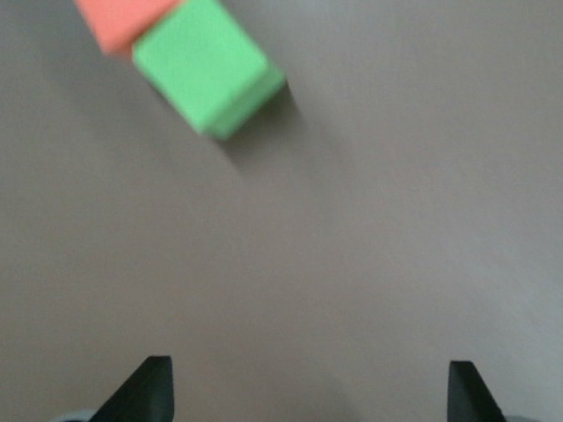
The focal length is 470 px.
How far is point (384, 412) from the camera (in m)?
0.355
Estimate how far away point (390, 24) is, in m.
0.318
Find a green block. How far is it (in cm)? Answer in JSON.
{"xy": [196, 56], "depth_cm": 27.0}
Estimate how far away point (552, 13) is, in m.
0.310
